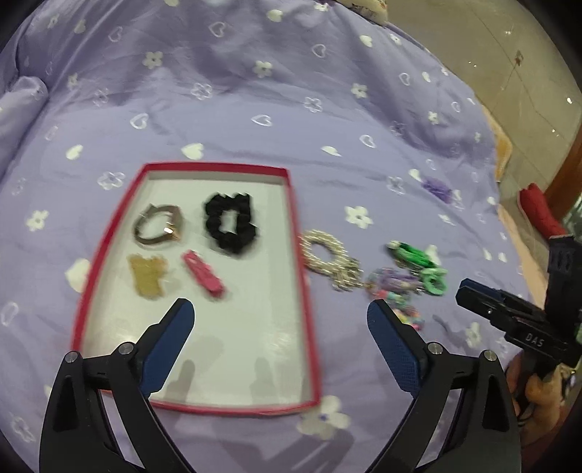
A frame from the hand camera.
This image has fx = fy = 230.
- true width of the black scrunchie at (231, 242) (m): 0.05
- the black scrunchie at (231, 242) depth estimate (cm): 23
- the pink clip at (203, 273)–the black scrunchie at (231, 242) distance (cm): 4
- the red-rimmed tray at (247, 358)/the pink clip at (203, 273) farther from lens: pink clip
